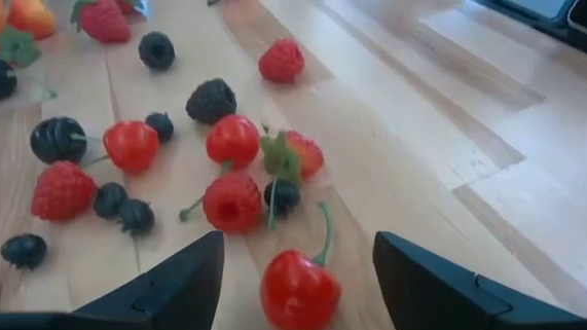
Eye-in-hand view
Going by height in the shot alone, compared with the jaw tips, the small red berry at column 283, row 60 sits higher.
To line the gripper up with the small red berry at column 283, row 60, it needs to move 0.2 inches left.
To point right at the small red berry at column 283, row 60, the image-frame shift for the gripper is up.
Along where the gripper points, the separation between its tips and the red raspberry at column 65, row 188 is 1.4 inches.
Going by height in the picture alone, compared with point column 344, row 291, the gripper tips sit higher.
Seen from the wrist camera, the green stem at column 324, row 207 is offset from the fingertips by 0.4 inches right.
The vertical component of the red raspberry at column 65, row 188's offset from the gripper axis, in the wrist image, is 0.3 inches up.
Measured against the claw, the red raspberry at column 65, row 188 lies left.
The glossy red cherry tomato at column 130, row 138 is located 3.9 inches from the end effector's fingertips.
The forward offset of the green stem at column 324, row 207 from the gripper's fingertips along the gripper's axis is 1.4 inches.
